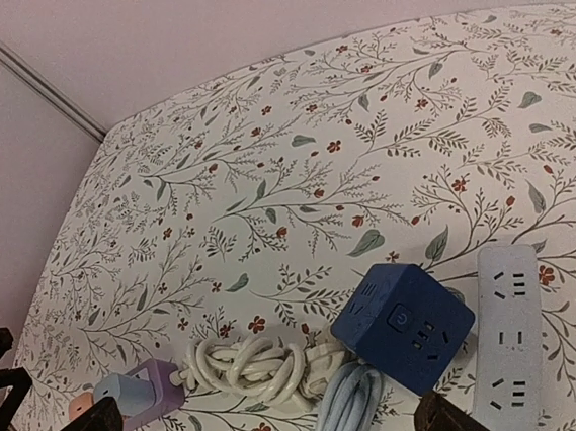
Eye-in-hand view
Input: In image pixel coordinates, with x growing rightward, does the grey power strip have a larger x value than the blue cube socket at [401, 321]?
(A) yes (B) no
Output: A
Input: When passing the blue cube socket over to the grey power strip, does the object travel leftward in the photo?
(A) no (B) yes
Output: A
